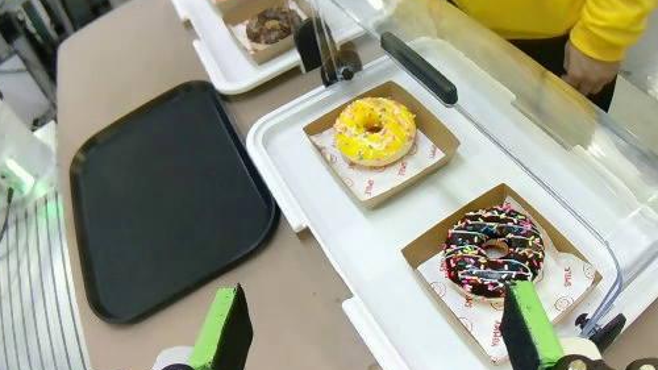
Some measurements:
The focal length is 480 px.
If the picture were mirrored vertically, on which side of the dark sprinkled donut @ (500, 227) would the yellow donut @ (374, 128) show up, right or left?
left
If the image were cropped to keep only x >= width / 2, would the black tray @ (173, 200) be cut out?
yes
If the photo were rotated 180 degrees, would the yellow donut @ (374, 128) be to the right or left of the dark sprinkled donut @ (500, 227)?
right
